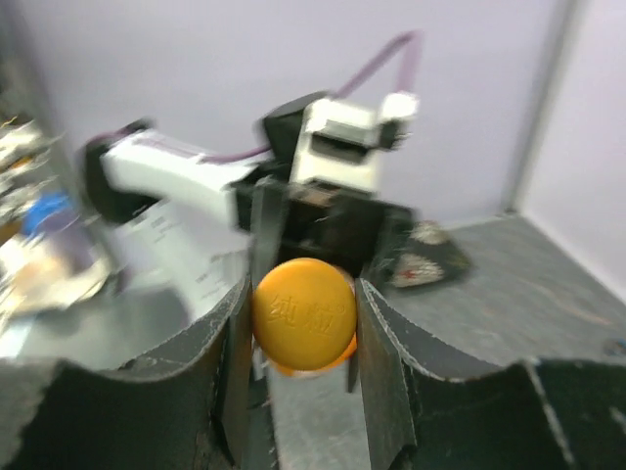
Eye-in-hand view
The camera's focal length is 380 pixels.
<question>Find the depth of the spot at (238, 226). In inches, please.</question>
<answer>About 15.8 inches.</answer>
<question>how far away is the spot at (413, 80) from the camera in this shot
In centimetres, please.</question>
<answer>Depth: 78.4 centimetres.</answer>
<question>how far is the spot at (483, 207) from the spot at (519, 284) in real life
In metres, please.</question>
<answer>I get 0.308 metres.</answer>
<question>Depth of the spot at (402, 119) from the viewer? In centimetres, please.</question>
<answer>Its depth is about 23.9 centimetres.</answer>
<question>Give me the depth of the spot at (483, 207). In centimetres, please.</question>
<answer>104.1 centimetres from the camera.</answer>
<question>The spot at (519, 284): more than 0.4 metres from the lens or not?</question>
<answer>yes</answer>
